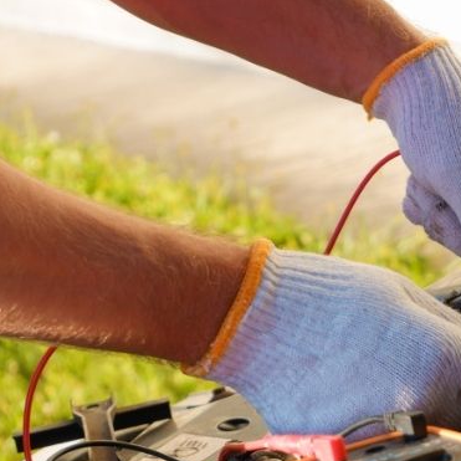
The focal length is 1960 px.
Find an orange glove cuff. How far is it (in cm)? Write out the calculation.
Location: (234, 310)
Edges: (199, 377), (270, 241)
Span in pixels = √((270 - 199)² + (377 - 241)²) = 153 px
Actual span ≈ 9.0 cm
Distance from the camera = focal length × actual span / span in pixels = 1960 × 9.0 / 153 = 115.3 cm
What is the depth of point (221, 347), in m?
1.152
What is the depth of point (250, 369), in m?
1.167
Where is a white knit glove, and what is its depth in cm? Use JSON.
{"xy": [351, 346], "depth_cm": 115.5}
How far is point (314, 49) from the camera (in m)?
1.391
